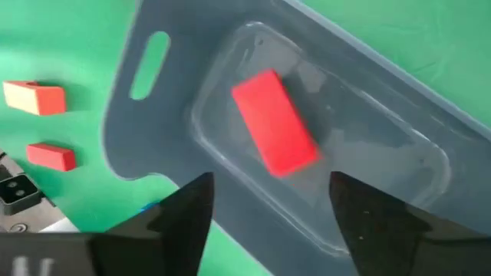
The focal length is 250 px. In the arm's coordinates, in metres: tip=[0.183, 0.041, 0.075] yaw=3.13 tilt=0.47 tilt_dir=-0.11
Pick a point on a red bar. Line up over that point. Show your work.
Red bar: pixel (275, 133)
Spot straight below the gripper: (298, 147)
Gap right in the picture ≈ -0.015 m
Gap up in the picture ≈ 0.008 m
Picture right, in the arm's axes = (cos(yaw), sin(yaw)) = (cos(3.13), sin(3.13)) = (-1.000, 0.012)
Picture up, in the arm's axes = (-sin(yaw), cos(yaw)) = (-0.012, -1.000)
Move = gap right × picture right + gap up × picture up = -0.015 × (-1.000, 0.012) + 0.008 × (-0.012, -1.000) = (0.015, -0.008) m
New position = tip + move = (0.183, 0.041) + (0.015, -0.008) = (0.198, 0.033) m
Distance to move = √(0.015² + (-0.008)²) = 0.017 m
Lined up before moving (within 0.02 m)? 0.017 < 0.02, so yes
